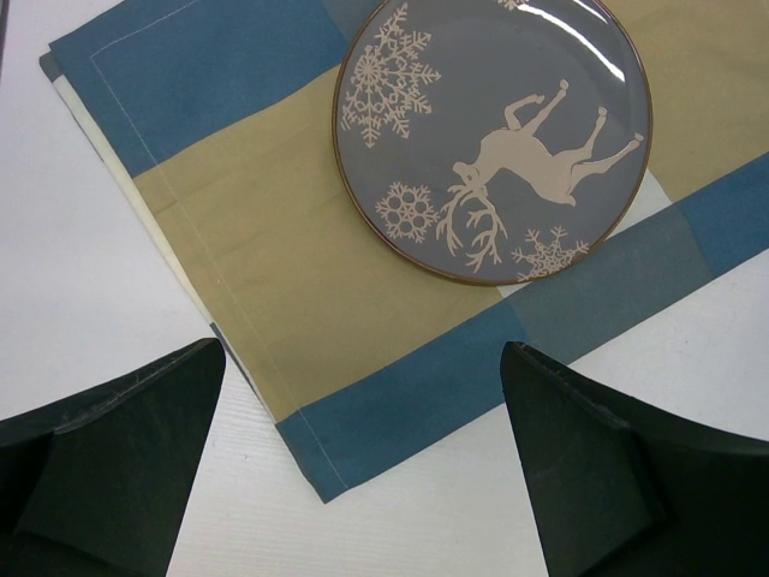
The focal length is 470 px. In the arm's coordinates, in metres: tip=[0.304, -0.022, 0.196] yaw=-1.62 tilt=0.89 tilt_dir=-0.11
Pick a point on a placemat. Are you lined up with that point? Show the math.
Placemat: pixel (276, 277)
Where the gripper would land if lowered vertically: (355, 322)
Offset right in the image ≈ -0.054 m
Offset up in the image ≈ 0.031 m
Image right, in the arm's axes = (cos(yaw), sin(yaw)) = (cos(-1.62), sin(-1.62)) = (-0.049, -0.999)
Image up, in the arm's axes = (-sin(yaw), cos(yaw)) = (0.999, -0.049)
Move = offset right * image right + offset up * image up = -0.054 * (-0.049, -0.999) + 0.031 * (0.999, -0.049) = (0.034, 0.052) m
Goal = tip + move = (0.304, -0.022) + (0.034, 0.052) = (0.338, 0.030) m
Distance to move = sqrt(0.034^2 + 0.052^2) = 0.062 m
Lined up (within 0.02 m)? 0.062 >= 0.02, so no
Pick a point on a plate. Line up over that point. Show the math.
Plate: pixel (493, 132)
Where the gripper would land if lowered vertically: (355, 322)
Offset right in the image ≈ 0.095 m
Offset up in the image ≈ 0.131 m
Image right, in the arm's axes = (cos(yaw), sin(yaw)) = (cos(-1.62), sin(-1.62)) = (-0.049, -0.999)
Image up, in the arm's axes = (-sin(yaw), cos(yaw)) = (0.999, -0.049)
Move = offset right * image right + offset up * image up = 0.095 * (-0.049, -0.999) + 0.131 * (0.999, -0.049) = (0.126, -0.101) m
Goal = tip + move = (0.304, -0.022) + (0.126, -0.101) = (0.430, -0.123) m
Distance to move = sqrt(0.126^2 + (-0.101)^2) = 0.161 m
Lined up to begin with (within 0.02 m)? 0.161 >= 0.02, so no
